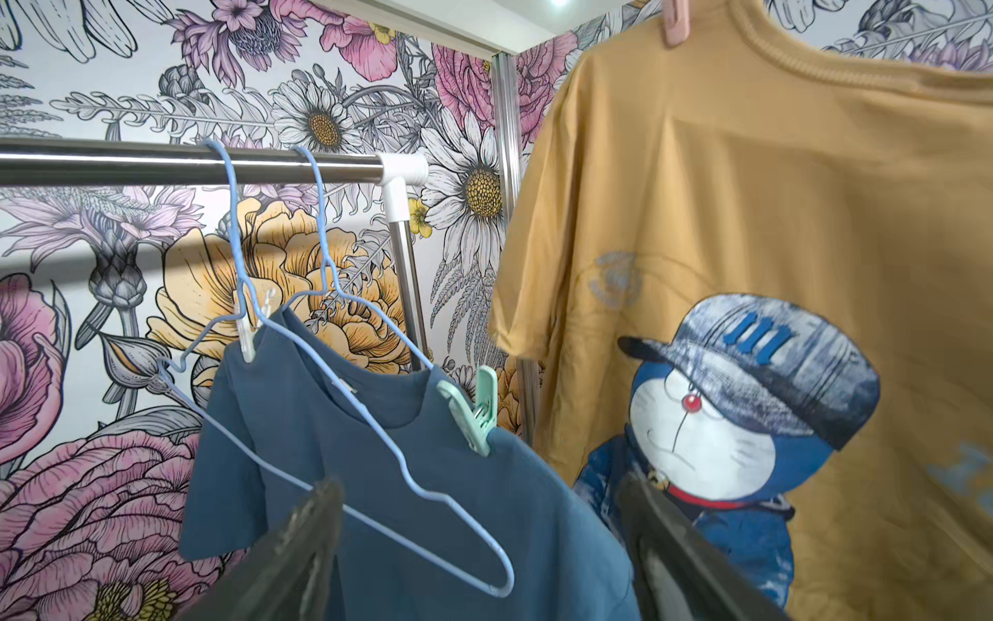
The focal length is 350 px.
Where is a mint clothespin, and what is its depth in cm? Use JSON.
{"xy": [474, 419], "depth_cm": 21.0}
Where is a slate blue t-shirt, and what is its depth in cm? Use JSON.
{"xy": [281, 406], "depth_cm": 34.5}
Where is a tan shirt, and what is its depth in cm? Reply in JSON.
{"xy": [763, 169], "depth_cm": 26.8}
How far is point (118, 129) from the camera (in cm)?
34.4
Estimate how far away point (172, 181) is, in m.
0.206
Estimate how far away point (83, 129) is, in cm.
32.7
